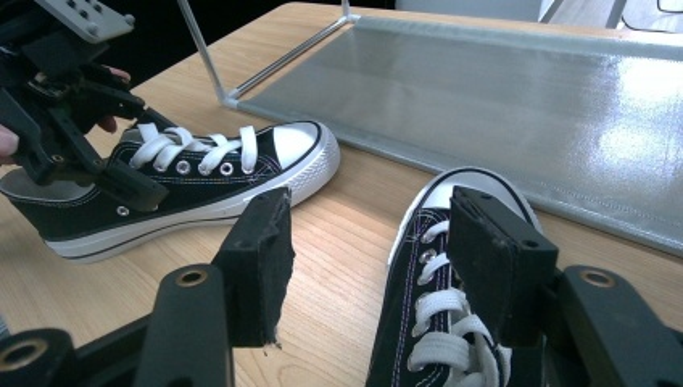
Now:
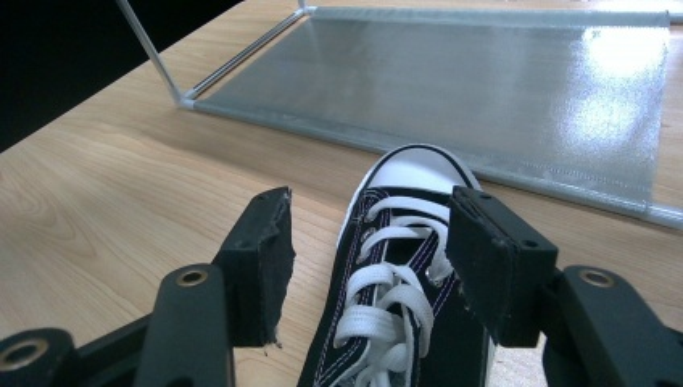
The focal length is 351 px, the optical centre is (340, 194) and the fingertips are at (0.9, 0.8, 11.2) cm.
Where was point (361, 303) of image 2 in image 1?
[436, 329]
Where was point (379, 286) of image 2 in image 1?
[451, 312]
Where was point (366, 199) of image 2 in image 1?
[421, 218]
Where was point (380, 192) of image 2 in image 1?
[438, 214]
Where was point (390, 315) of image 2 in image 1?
[467, 343]
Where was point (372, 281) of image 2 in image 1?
[445, 307]
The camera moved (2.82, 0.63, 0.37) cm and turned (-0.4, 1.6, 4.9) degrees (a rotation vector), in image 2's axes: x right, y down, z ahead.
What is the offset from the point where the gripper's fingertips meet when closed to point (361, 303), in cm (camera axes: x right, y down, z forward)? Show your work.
Same point in image 1: (436, 329)
Lens distortion: small
Corrected for the turn = (436, 329) rotated by (0.4, -1.6, -4.9) degrees = (436, 317)
Shift in x = 436 - 361 = 75 px
Pixels from centre = 436 - 340 = 96 px
Depth = (focal length * move right - pixels from centre * move ahead) / shift = (351 * 2.82 - 96 * 0.37) / 75 = (989.82 - 35.52) / 75 = 954.3 / 75 = 12.7 cm
Right of the camera = (x - centre x) * depth / focal length = (361 - 340) * 12.7 / 351 = 0.8 cm
Down from the camera = (y - centre y) * depth / focal length = (303 - 194) * 12.7 / 351 = 3.9 cm
Offset = (right, down, depth) - fingertips = (0.8, 3.9, 12.7) - (0.9, 0.8, 11.2) = (-0.1, 3.1, 1.5) cm
Would the fingertips close on that exact spot? no
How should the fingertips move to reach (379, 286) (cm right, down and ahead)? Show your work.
Same point in image 1: (451, 312)
Lens distortion: small
Corrected for the turn = (451, 312) rotated by (0.4, -1.6, -4.9) degrees = (450, 299)
Shift in x = 450 - 379 = 71 px
Pixels from centre = 450 - 340 = 110 px
Depth = (focal length * move right - pixels from centre * move ahead) / shift = (351 * 2.82 - 110 * 0.37) / 71 = (989.82 - 40.7) / 71 = 949.12 / 71 = 13.4 cm
Right of the camera = (x - centre x) * depth / focal length = (379 - 340) * 13.4 / 351 = 1.5 cm
Down from the camera = (y - centre y) * depth / focal length = (286 - 194) * 13.4 / 351 = 3.5 cm
Offset = (right, down, depth) - fingertips = (1.5, 3.5, 13.4) - (0.9, 0.8, 11.2) = (0.6, 2.7, 2.2) cm
Would the fingertips close on that exact spot? no
